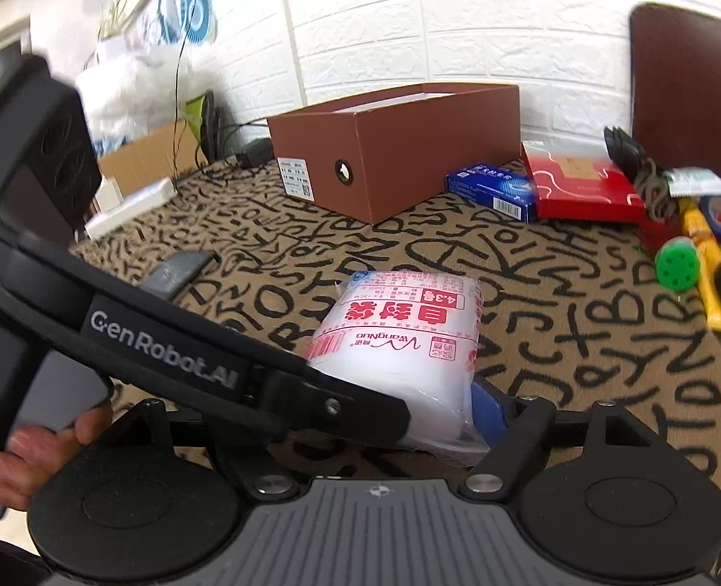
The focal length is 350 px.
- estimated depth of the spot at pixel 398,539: 4 centimetres
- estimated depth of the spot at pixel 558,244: 24 centimetres
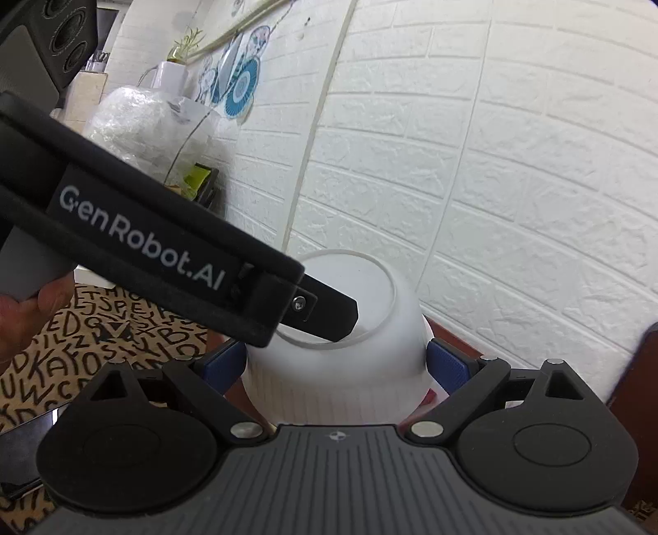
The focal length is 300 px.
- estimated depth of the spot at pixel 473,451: 5 centimetres
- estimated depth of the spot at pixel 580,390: 6 centimetres
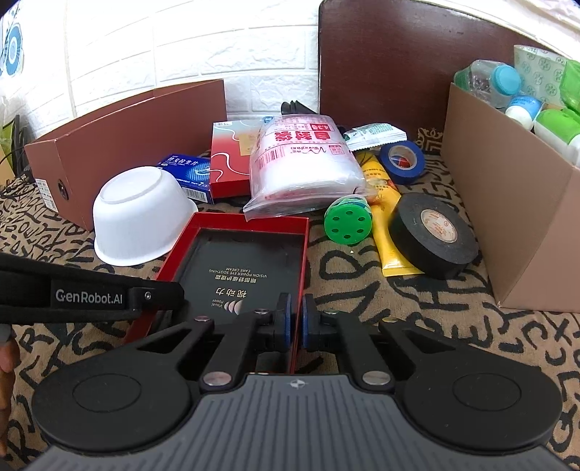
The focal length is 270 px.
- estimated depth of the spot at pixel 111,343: 14 centimetres
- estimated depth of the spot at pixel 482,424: 3 centimetres
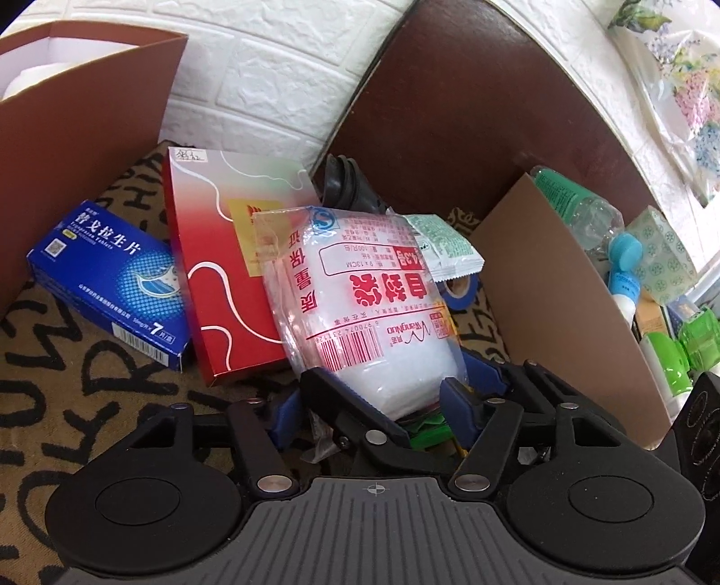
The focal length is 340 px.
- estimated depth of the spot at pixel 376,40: 23 centimetres
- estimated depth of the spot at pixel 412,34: 21 centimetres
